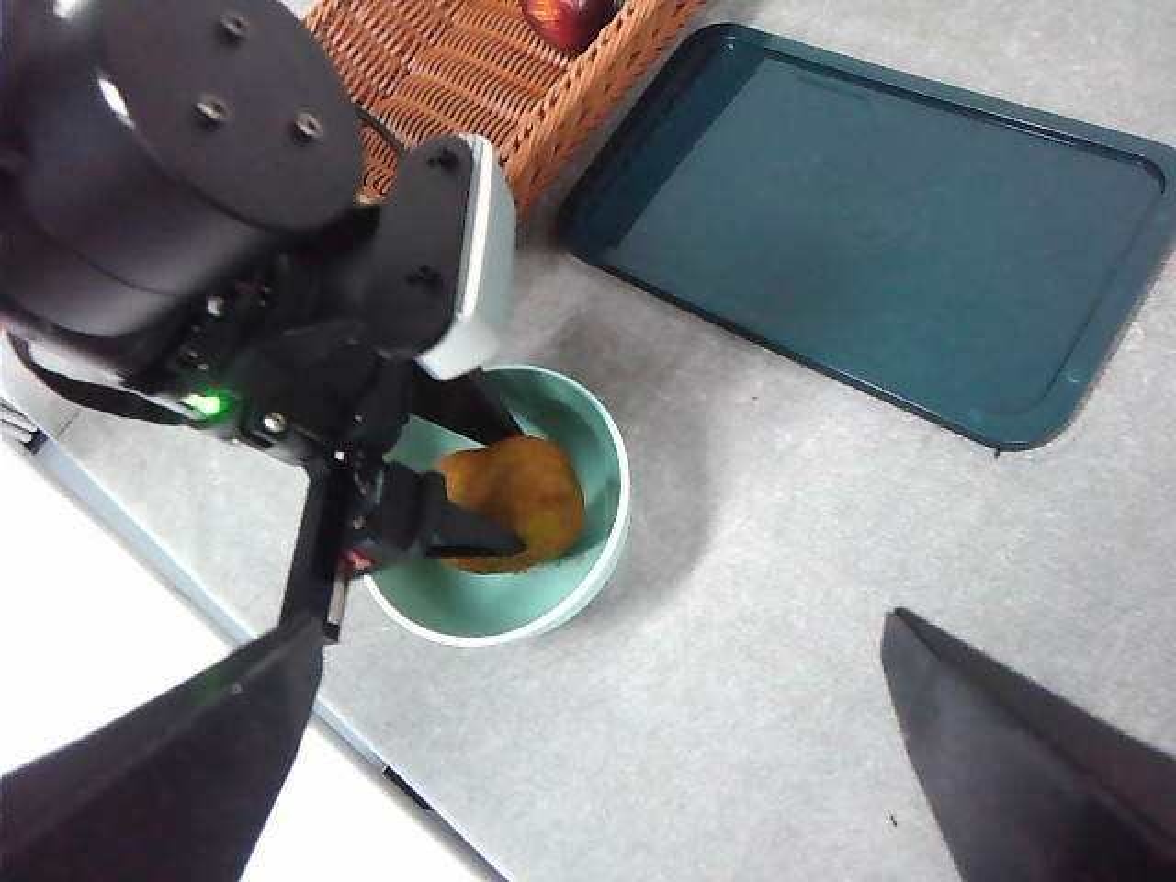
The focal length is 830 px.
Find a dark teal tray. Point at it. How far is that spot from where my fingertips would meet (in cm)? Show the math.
Where the fingertips would meet: pixel (609, 637), depth: about 12.3 cm
Dark teal tray: pixel (864, 221), depth: about 40.0 cm
Ahead = object depth - fingertip depth = 40.0 - 12.3 = 27.7 cm
Right of the fingertips: about 12.5 cm
Down from the fingertips: about -13.4 cm
Distance = sqrt(ahead^2 + right^2 + down^2) = sqrt(27.7^2 + 12.5^2 + (-13.4)^2) = 33.2 cm
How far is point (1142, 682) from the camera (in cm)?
29.9
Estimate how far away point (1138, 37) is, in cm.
40.2
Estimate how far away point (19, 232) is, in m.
0.166
